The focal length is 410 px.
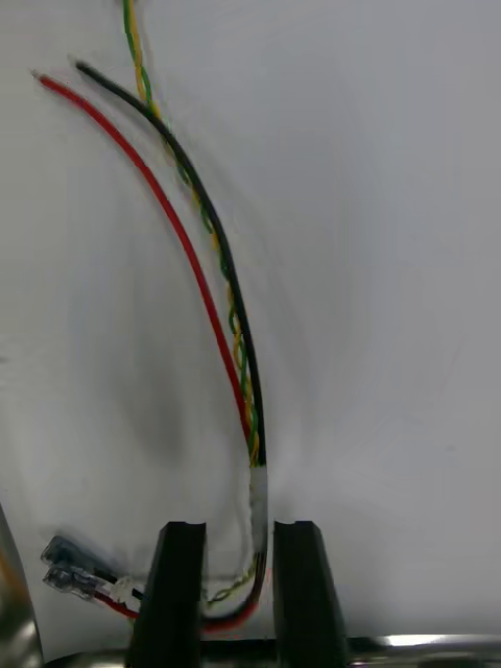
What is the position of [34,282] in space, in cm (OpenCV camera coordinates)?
(-5.2, -1.3, 10.4)

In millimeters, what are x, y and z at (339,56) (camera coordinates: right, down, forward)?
(20, -57, 84)

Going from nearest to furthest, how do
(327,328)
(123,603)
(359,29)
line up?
(359,29)
(327,328)
(123,603)

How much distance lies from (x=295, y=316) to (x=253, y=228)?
0.080 feet

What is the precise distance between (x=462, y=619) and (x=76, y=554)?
0.130 meters

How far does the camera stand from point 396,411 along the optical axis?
11.2 centimetres

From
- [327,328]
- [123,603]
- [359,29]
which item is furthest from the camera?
[123,603]

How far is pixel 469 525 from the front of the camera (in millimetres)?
124

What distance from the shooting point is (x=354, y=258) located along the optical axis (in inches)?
3.86

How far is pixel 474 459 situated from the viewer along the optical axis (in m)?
0.116

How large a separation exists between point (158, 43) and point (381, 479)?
0.404 feet

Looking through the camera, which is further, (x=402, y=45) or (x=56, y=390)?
(x=56, y=390)

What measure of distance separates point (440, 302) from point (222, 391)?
60mm

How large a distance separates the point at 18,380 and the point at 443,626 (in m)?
0.158

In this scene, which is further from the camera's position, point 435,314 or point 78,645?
point 78,645

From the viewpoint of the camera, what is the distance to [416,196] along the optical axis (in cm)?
9.3

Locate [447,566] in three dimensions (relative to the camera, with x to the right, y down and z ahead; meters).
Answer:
(0.065, 0.074, 0.129)

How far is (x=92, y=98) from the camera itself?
0.089 meters

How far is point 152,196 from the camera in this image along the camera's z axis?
9.5cm

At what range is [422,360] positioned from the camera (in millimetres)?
106

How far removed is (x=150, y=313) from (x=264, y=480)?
0.059 m

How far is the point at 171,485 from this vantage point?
0.123 meters

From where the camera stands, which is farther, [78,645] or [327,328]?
[78,645]
